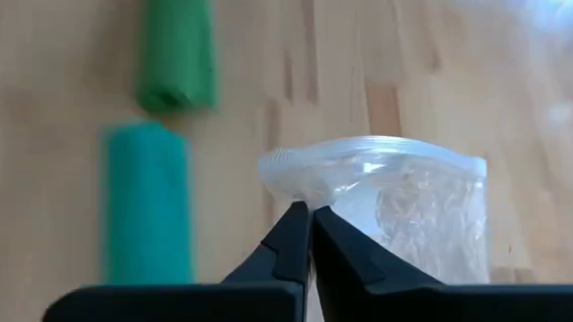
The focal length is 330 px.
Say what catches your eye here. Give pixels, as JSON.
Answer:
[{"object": "clear zip-top plastic bag", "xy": [410, 204]}]

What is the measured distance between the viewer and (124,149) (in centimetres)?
18.3

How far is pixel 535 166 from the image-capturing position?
295 mm

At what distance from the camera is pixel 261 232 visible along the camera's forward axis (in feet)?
0.709

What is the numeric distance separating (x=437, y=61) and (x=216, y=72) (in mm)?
210

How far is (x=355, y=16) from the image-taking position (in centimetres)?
30.9

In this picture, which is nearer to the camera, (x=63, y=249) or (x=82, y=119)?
(x=63, y=249)

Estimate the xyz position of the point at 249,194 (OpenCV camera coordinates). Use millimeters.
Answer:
(-26, 23, 223)

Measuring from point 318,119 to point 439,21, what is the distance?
0.188m

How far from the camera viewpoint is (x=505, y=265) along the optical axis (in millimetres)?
252

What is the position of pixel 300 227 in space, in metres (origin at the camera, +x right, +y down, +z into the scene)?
(0.004, 0.017, 0.085)

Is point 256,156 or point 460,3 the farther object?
point 460,3

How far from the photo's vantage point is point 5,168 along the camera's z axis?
0.192m

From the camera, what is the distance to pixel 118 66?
0.763 feet

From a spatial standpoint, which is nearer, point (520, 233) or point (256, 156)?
point (256, 156)

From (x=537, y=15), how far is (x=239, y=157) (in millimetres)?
393

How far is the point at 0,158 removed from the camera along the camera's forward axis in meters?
0.193

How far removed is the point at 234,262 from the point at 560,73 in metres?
0.390
